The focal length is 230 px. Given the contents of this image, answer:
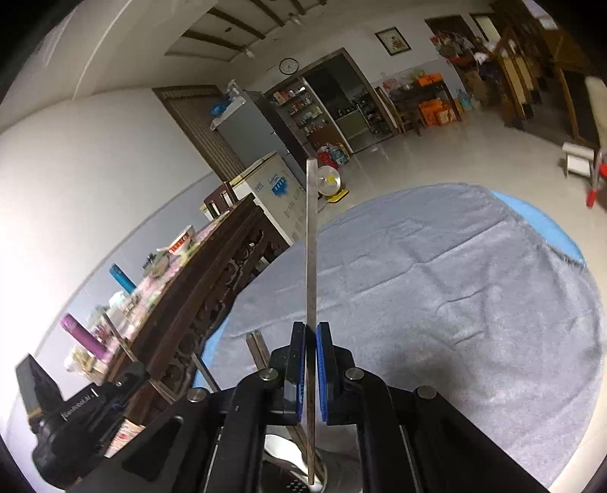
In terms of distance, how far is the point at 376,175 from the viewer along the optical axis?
2.60 metres

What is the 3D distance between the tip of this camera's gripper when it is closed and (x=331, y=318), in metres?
0.31

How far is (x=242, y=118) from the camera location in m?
2.34

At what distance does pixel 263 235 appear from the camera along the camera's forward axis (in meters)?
1.00

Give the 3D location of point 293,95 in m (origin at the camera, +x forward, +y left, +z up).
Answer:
(3.504, 0.252, 3.201)

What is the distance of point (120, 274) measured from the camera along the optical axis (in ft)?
3.04

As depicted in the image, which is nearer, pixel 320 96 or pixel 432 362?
pixel 432 362

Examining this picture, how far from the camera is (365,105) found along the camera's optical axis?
3774 millimetres

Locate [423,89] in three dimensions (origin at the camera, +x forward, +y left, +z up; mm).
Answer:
(2466, -1789, 2721)

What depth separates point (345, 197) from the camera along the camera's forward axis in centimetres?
258.6

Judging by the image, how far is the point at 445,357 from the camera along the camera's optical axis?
24.5 centimetres

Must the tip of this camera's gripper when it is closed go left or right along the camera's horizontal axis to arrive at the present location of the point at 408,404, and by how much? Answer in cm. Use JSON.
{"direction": "right", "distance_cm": 3.3}

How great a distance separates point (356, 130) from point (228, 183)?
4.02 metres

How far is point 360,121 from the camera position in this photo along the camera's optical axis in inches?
161.51

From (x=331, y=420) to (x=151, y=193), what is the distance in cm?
203.9

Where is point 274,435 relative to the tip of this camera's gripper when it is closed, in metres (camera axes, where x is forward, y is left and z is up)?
(0.040, 0.030, -0.117)

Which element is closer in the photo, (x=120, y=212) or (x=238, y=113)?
(x=120, y=212)

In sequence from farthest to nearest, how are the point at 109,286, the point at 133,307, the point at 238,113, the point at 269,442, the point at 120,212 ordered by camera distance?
1. the point at 238,113
2. the point at 120,212
3. the point at 109,286
4. the point at 133,307
5. the point at 269,442

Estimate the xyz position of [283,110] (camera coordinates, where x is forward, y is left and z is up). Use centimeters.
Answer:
(344.6, 40.6, 276.6)

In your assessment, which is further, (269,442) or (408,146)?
(408,146)

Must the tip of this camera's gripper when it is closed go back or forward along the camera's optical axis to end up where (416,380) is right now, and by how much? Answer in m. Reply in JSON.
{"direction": "forward", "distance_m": 0.119}

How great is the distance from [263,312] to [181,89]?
3221 mm

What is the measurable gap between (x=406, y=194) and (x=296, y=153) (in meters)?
2.56

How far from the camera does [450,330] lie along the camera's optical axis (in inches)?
10.56

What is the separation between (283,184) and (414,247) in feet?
6.64

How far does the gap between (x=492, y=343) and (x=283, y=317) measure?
418 mm

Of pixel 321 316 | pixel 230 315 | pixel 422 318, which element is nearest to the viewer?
pixel 422 318
